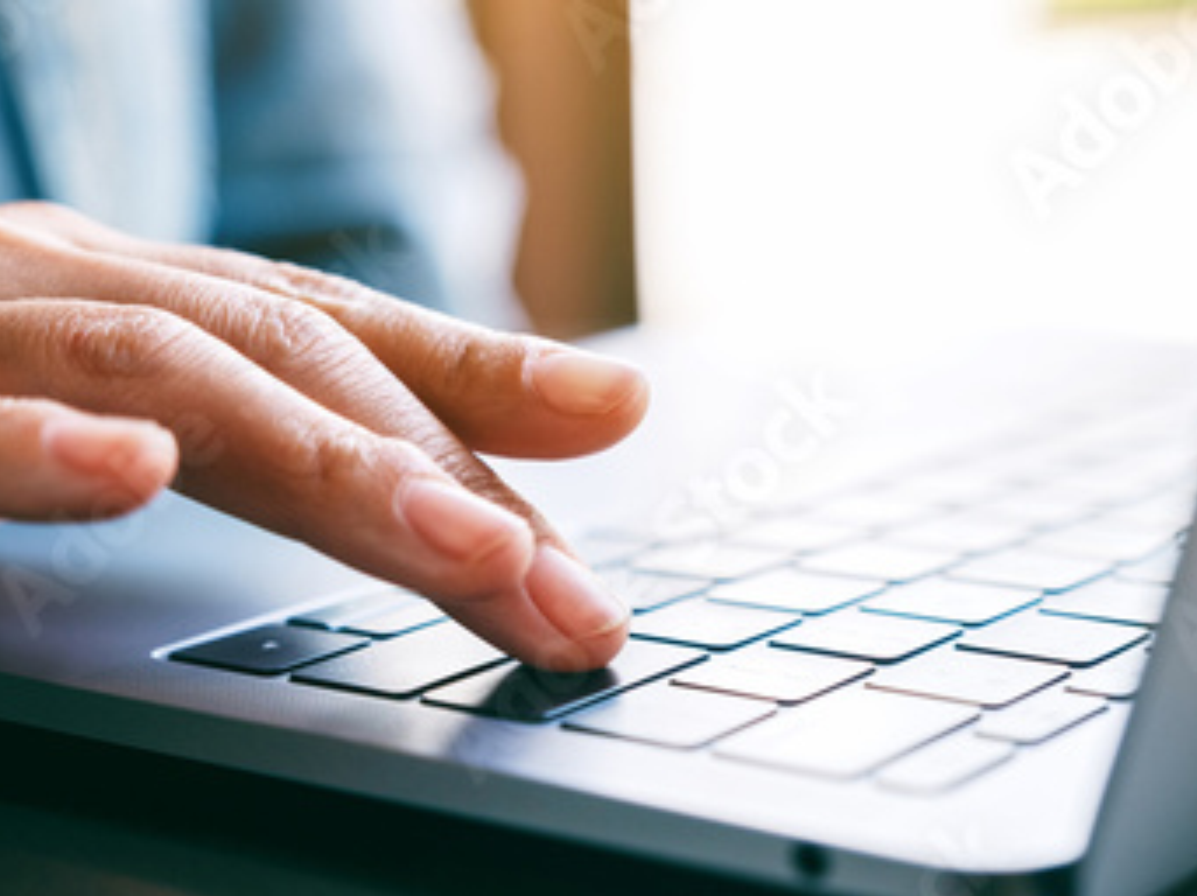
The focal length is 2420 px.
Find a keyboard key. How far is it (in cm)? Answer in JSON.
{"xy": [558, 687], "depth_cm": 28.3}
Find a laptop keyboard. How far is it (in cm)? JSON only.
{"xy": [834, 621], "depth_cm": 31.2}
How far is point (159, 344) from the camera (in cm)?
32.2
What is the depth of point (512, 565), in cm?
28.5
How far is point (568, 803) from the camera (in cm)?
25.0
